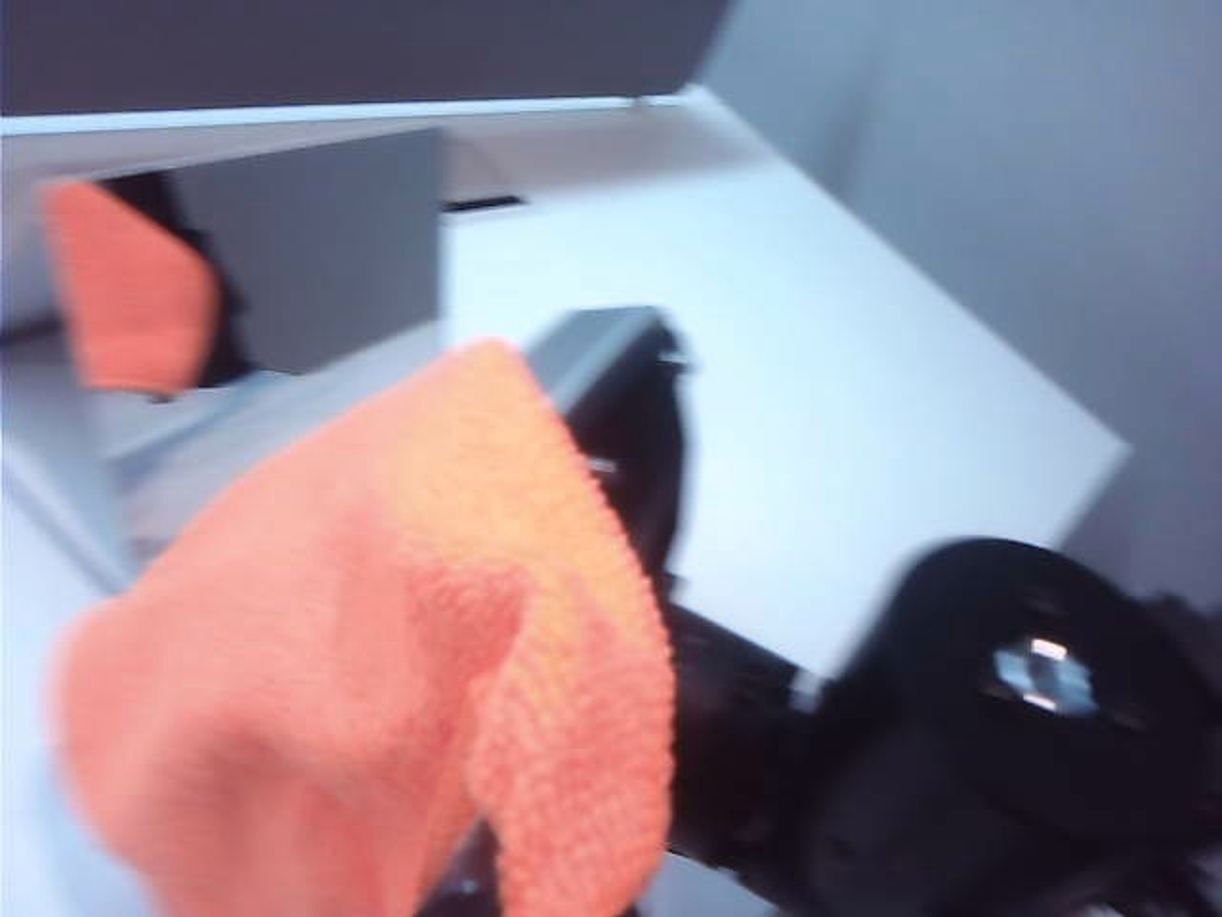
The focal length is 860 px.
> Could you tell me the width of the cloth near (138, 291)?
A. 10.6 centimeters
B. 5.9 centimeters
B.
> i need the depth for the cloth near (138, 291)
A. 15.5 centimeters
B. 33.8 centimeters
B.
